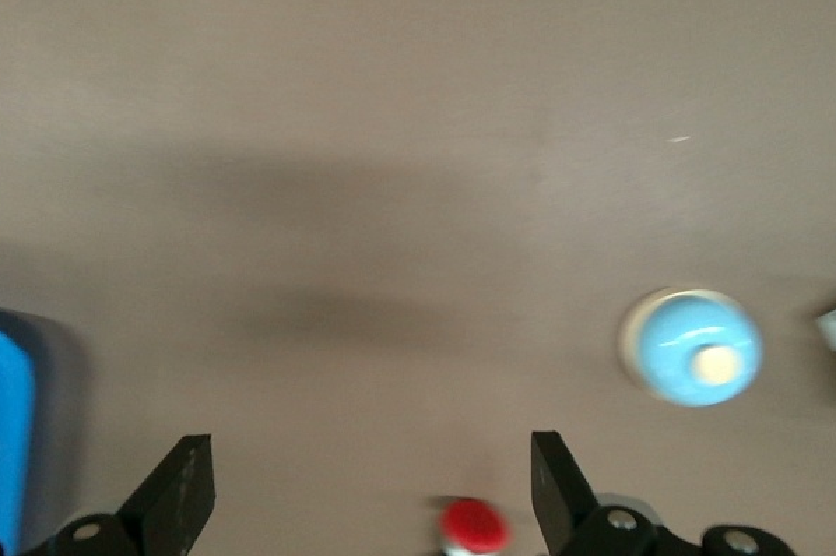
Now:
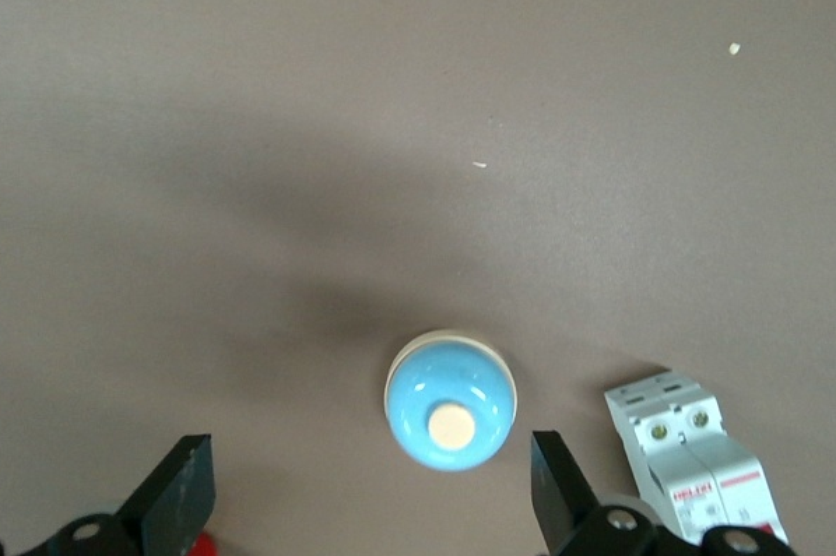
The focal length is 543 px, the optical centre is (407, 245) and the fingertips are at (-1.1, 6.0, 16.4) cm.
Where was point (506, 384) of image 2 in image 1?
[747, 323]
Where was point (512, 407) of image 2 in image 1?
[758, 341]
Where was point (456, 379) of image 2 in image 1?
[705, 327]
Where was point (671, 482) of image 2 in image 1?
out of view
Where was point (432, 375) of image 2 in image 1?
[681, 326]
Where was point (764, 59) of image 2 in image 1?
out of view
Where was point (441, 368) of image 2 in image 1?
[686, 319]
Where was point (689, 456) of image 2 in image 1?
out of view
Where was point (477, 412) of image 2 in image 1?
[732, 351]
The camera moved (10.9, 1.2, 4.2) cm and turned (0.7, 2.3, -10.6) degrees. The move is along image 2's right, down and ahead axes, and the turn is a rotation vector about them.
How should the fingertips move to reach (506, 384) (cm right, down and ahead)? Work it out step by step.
Same point in image 1: (747, 323)
Lens distortion: small
With the camera's turn undone = (747, 323) rotated by (-0.7, -2.3, 10.6) degrees = (698, 386)
Disparity in x = 698 − 506 = 192 px
Pixels from centre = 698 − 407 = 291 px
Depth = (focal length × move right − pixels from centre × move ahead) / disparity = (543 × 10.9 − 291 × 4.2) / 192 = (5918.7 − 1222.2) / 192 = 4696.5 / 192 = 24.5 cm
Right of the camera = (x − centre x) × depth / focal length = (506 − 407) × 24.5 / 543 = 4.5 cm
Down from the camera = (y − centre y) × depth / focal length = (384 − 245) × 24.5 / 543 = 6.3 cm
Offset = (right, down, depth) − fingertips = (4.5, 6.3, 24.5) − (-1.1, 6.0, 16.4) = (5.6, 0.3, 8.1) cm
Would the fingertips close on that exact spot? no
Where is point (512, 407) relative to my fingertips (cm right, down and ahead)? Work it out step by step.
Same point in image 1: (758, 341)
Lens distortion: small
With the camera's turn undone = (758, 341) rotated by (-0.7, -2.3, 10.6) degrees = (705, 405)
Disparity in x = 705 − 512 = 193 px
Pixels from centre = 705 − 407 = 298 px
Depth = (focal length × move right − pixels from centre × move ahead) / disparity = (543 × 10.9 − 298 × 4.2) / 193 = (5918.7 − 1251.6) / 193 = 4667.1 / 193 = 24.2 cm
Right of the camera = (x − centre x) × depth / focal length = (512 − 407) × 24.2 / 543 = 4.7 cm
Down from the camera = (y − centre y) × depth / focal length = (407 − 245) × 24.2 / 543 = 7.2 cm
Offset = (right, down, depth) − fingertips = (4.7, 7.2, 24.2) − (-1.1, 6.0, 16.4) = (5.8, 1.2, 7.8) cm
Would the fingertips close on that exact spot? no
